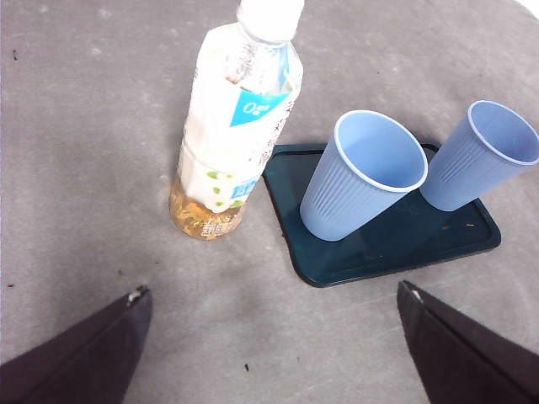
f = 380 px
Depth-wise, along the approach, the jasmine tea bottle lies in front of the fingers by 0.118 m.
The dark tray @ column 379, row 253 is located 0.278 m from the end effector's fingertips.
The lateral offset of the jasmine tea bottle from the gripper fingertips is 0.024 m left.
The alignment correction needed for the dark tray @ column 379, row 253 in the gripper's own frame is 0.102 m right and 0.110 m down.
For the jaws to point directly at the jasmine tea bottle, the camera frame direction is up.
